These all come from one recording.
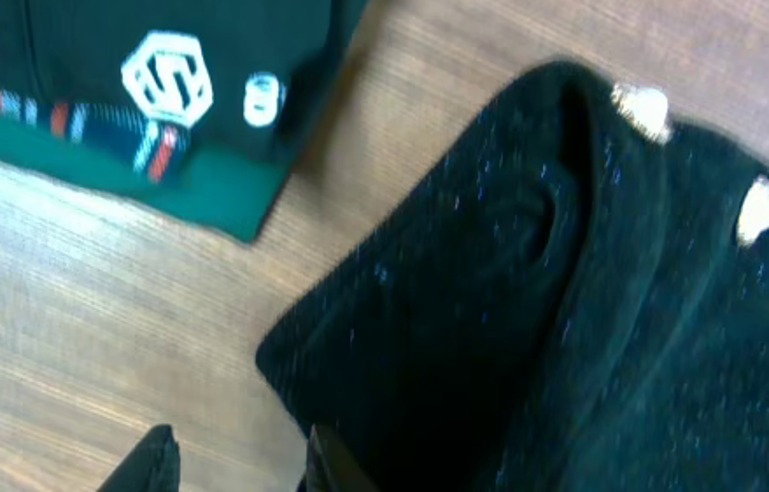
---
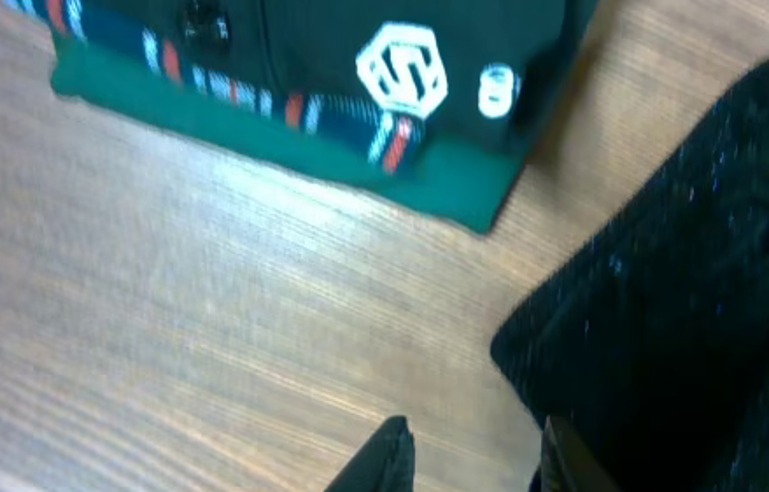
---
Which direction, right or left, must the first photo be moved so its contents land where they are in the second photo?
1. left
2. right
2. right
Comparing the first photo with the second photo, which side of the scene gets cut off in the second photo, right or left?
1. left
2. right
2. right
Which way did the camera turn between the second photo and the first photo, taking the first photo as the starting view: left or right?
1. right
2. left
2. left
